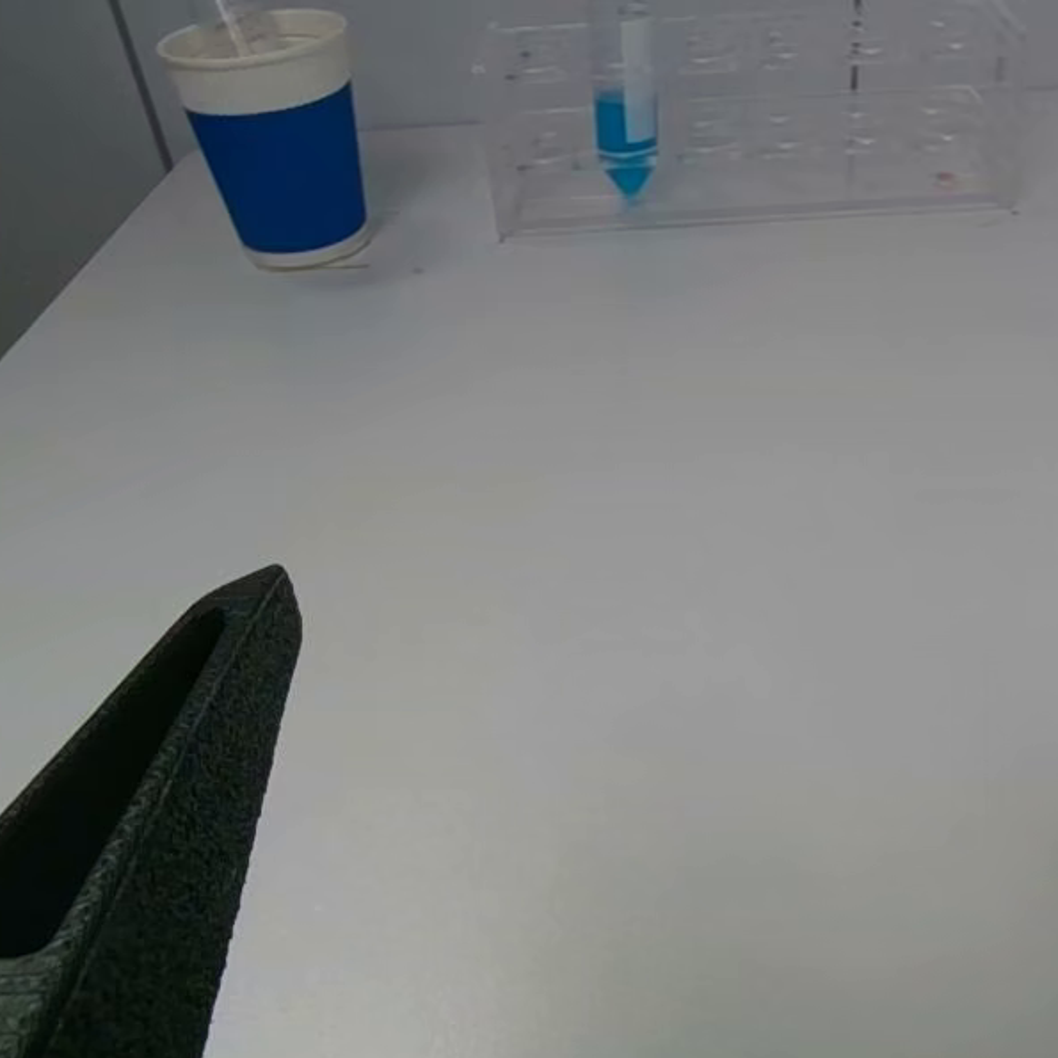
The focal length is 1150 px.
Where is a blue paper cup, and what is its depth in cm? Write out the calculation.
Pixel: (269, 95)
Opposite edges: (201, 148), (357, 130)
Span in pixels = √((357 − 201)² + (148 − 130)²) = 157 px
Physical span ≈ 6.6 cm
Distance from the camera = focal length × physical span ÷ span in pixels = 1150 × 6.6 ÷ 157 = 48.3 cm
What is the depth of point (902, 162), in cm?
54.7
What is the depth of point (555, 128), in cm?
54.0
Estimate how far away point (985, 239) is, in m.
0.499
